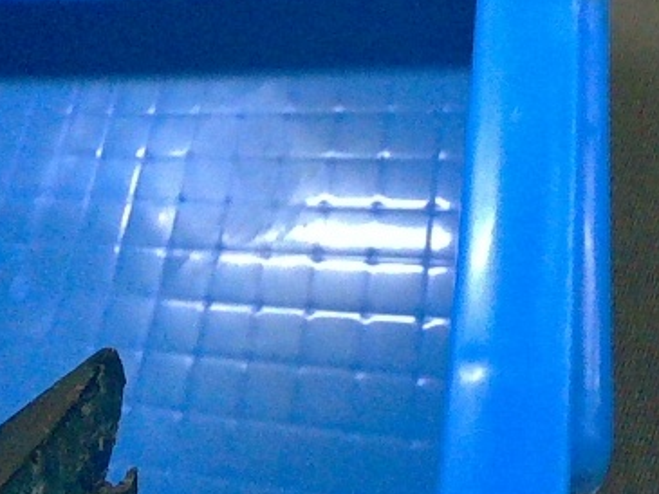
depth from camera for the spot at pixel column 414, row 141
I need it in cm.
Around 27.9cm
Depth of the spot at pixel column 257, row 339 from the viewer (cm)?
Around 26.6cm
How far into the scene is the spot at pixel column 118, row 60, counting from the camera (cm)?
Around 32.8cm
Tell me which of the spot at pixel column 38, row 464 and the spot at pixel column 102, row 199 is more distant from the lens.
The spot at pixel column 102, row 199
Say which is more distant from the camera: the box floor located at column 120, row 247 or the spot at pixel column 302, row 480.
The box floor located at column 120, row 247
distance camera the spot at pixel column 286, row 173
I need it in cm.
Around 28.8cm
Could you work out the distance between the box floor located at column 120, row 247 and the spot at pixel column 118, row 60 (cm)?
Around 9.3cm
